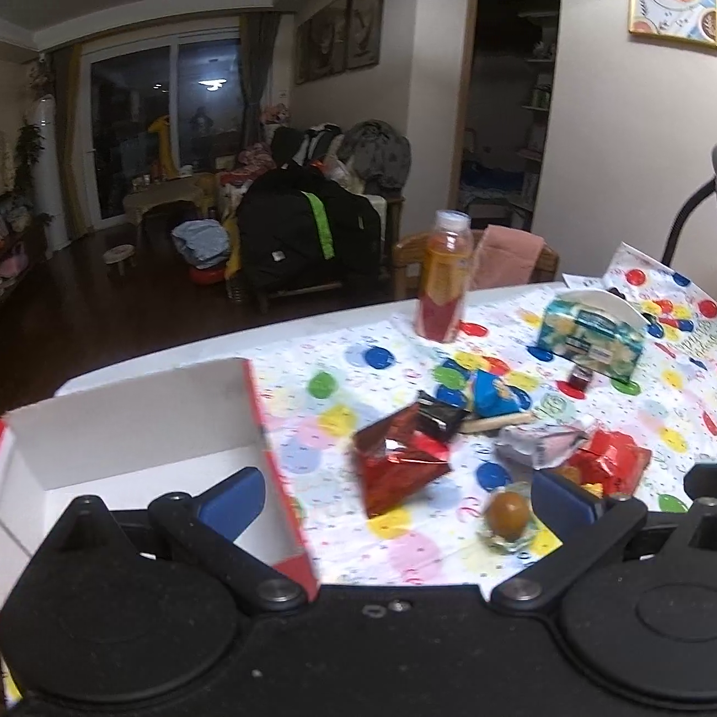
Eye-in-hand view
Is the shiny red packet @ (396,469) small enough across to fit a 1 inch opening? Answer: no
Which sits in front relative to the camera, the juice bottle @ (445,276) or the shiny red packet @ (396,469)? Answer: the shiny red packet
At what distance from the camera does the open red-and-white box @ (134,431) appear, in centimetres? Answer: 34.3 centimetres
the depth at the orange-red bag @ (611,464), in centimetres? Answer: 35.3 centimetres
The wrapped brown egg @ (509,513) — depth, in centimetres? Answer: 33.8 centimetres
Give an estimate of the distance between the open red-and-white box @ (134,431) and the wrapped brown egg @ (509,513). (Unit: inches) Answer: 14.3 inches
